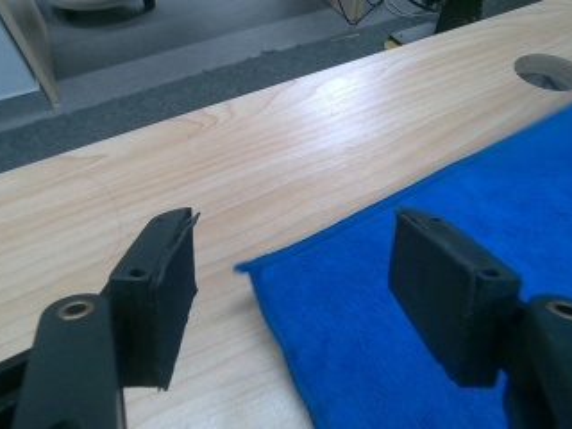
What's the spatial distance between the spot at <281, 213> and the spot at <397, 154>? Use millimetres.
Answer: 90 mm
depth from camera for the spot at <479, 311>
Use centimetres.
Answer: 7.4 cm
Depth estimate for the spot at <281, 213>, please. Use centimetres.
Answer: 23.0 cm
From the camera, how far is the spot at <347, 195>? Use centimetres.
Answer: 23.9 cm
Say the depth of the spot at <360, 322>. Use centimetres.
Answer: 18.9 cm
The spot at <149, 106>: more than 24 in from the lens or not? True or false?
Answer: True
